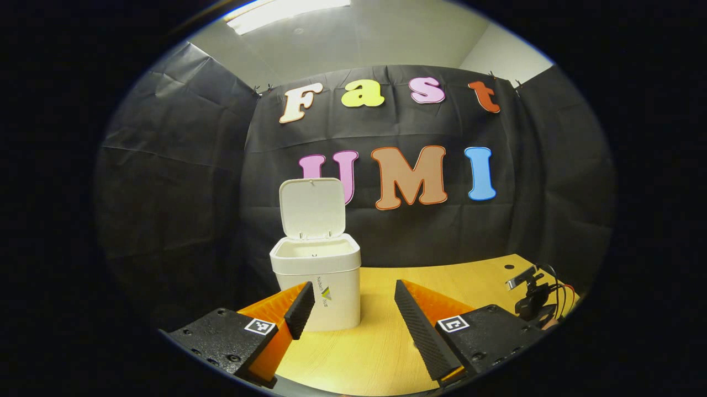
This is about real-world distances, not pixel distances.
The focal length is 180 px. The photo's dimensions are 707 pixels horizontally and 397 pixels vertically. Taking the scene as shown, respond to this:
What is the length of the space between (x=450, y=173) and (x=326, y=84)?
88.3 centimetres

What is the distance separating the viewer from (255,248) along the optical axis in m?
0.919

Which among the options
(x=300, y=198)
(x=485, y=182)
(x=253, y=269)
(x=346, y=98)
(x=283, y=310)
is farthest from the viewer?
(x=253, y=269)

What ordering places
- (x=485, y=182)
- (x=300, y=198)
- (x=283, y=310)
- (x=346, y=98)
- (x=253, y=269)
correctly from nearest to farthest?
(x=283, y=310)
(x=300, y=198)
(x=485, y=182)
(x=346, y=98)
(x=253, y=269)

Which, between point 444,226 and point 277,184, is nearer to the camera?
point 444,226

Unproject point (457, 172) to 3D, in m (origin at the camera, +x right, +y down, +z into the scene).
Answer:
(0.457, -0.141, 0.666)

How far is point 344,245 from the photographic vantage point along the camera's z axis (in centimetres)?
48.9

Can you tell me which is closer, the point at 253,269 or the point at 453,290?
the point at 453,290

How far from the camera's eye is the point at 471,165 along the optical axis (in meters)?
0.638

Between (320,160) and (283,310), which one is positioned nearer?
(283,310)

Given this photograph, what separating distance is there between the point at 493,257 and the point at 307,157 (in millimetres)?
1138

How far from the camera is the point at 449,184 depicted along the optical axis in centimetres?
68.1

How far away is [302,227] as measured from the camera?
0.487 meters

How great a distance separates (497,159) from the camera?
1.947 ft

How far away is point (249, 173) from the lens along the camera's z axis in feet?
2.946

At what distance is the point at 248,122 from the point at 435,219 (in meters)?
1.263

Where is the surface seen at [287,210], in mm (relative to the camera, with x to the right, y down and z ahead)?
(-188, 34, 473)

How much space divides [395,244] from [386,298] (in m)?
0.306

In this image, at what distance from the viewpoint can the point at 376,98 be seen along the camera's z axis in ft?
2.446

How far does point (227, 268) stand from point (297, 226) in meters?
0.654

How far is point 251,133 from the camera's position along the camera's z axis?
908 mm

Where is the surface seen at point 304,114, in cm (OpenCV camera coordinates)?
(-27.4, -53.9, 83.4)

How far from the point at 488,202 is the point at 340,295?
0.752 meters
